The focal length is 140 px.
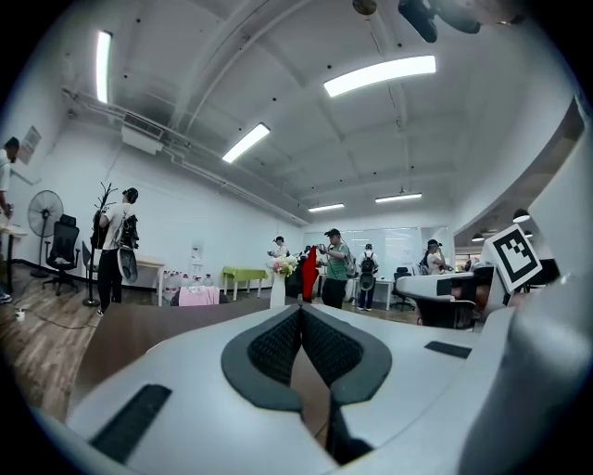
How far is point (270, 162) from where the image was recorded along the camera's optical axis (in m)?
3.601

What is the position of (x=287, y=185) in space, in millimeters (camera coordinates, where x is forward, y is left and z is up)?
(4707, 335, 1780)

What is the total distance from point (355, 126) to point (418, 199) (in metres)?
3.172

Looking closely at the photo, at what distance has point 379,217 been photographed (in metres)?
4.229

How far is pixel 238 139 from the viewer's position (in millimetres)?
2660

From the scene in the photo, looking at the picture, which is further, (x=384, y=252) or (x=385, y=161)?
(x=384, y=252)

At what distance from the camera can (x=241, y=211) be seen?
12.412ft

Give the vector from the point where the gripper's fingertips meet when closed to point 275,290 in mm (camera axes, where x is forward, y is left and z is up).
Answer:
(698, 139, -278)

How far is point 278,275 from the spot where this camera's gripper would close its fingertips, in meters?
0.748

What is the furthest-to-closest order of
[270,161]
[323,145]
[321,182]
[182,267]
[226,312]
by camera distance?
[321,182] → [270,161] → [323,145] → [182,267] → [226,312]

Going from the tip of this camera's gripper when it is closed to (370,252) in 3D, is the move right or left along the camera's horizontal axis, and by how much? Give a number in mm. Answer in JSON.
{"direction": "right", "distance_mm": 1840}

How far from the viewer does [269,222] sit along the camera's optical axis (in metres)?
4.602

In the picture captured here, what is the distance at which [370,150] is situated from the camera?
9.113ft

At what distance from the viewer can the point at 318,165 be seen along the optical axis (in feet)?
11.716

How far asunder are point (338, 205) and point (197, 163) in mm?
3833

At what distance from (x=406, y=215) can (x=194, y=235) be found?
5860 mm

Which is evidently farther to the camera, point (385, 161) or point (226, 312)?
point (385, 161)

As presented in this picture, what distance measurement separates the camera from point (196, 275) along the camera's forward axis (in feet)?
8.654

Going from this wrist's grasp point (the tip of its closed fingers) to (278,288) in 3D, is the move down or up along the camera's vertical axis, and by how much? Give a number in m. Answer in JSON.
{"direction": "down", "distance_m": 0.261}

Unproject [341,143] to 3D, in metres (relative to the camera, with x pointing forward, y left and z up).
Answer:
(2.721, -0.987, 2.077)

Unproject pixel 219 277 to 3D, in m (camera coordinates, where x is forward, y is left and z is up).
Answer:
(3.077, 1.904, -1.020)

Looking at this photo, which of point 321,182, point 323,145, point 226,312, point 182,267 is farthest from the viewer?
point 321,182

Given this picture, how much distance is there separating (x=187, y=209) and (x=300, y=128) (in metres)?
2.984

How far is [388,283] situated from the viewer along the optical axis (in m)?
3.086

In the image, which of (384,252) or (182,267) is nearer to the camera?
(182,267)

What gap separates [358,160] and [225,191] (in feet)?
11.690

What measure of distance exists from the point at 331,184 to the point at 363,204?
1.398 m
